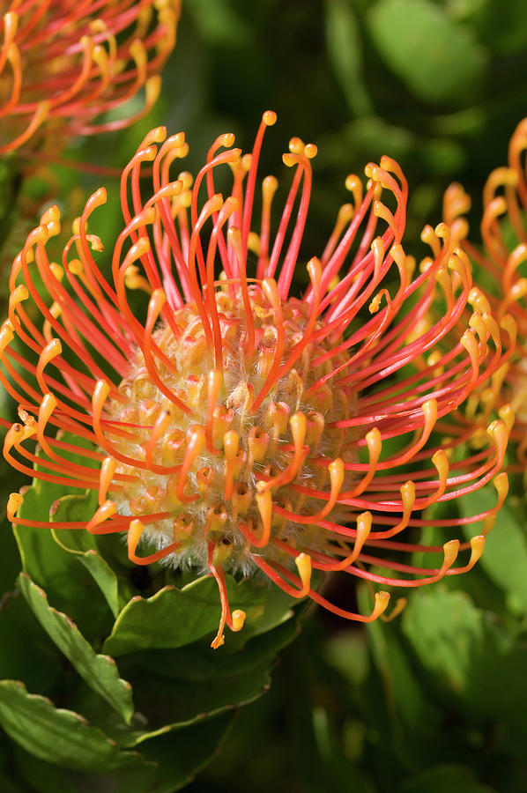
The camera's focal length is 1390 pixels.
In this image, the depth of the flower center dome at <235, 433> is roughly 237 mm.
The real-world width of the flower center dome at <235, 433> is close to 45 mm.
The z-distance from the camera to the green leaf at <187, 615> is 242 mm.
